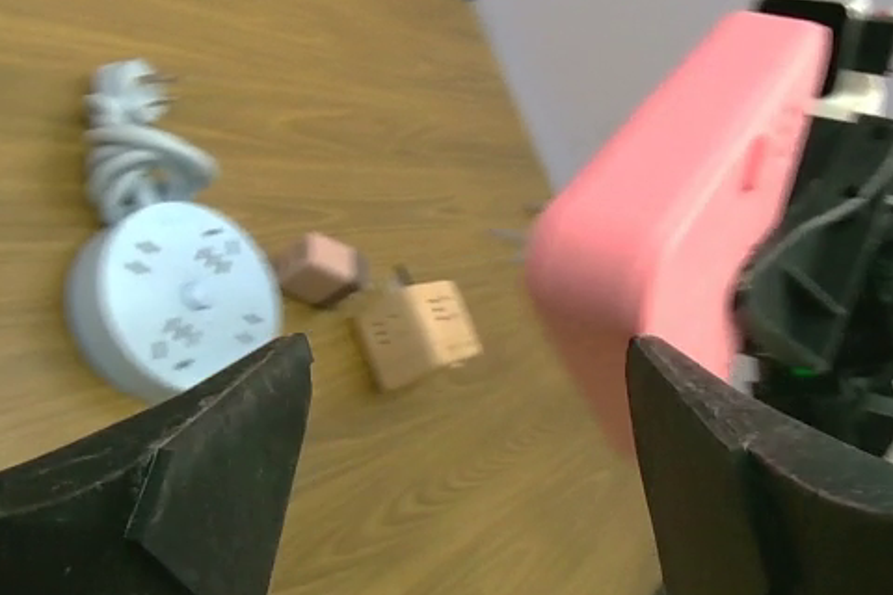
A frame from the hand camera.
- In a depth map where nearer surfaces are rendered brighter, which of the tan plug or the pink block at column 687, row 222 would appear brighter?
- the pink block
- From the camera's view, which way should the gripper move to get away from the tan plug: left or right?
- right
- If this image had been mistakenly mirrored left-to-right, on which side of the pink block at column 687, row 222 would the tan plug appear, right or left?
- right
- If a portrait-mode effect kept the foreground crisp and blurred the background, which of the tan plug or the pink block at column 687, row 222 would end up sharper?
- the pink block
